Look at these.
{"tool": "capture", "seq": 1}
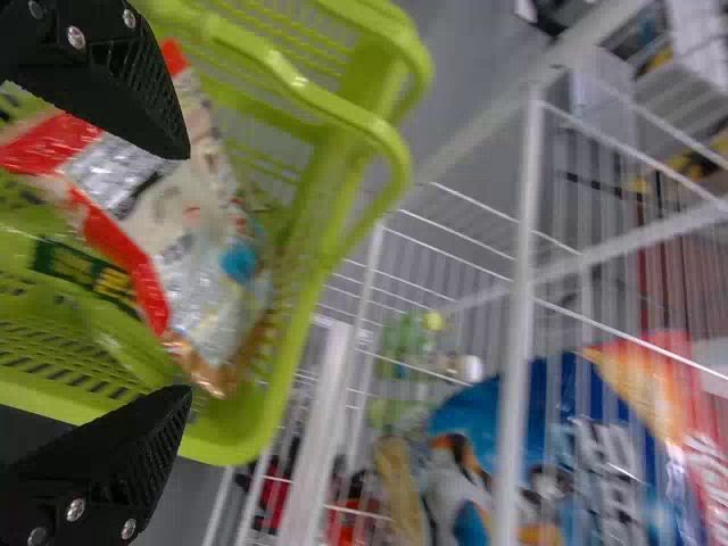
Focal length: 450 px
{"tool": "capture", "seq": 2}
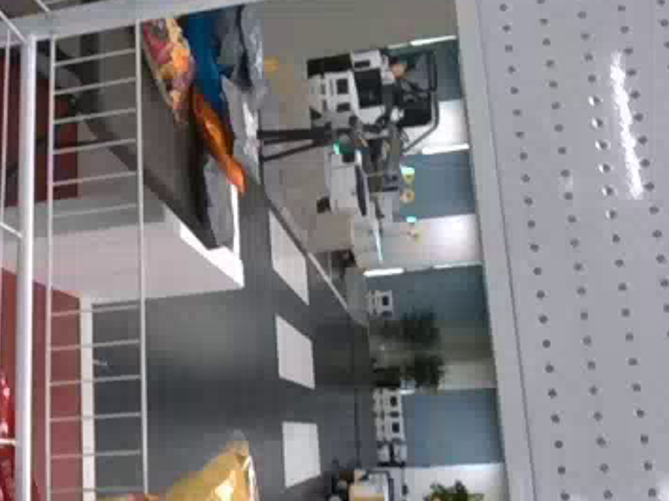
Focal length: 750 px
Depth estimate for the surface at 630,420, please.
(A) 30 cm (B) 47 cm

(B) 47 cm

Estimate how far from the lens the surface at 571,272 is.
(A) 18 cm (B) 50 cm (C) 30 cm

(B) 50 cm

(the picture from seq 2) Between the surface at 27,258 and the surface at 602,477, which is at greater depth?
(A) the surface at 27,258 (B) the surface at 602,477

(A) the surface at 27,258

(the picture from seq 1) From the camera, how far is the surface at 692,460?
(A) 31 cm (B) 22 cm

(A) 31 cm

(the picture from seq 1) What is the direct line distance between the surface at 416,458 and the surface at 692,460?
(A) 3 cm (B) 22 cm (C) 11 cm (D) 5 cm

(B) 22 cm

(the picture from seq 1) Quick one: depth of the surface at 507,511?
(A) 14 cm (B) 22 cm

(B) 22 cm

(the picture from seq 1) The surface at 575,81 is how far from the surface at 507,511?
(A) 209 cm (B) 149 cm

(A) 209 cm

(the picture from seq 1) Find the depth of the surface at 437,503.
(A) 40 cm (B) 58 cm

(A) 40 cm

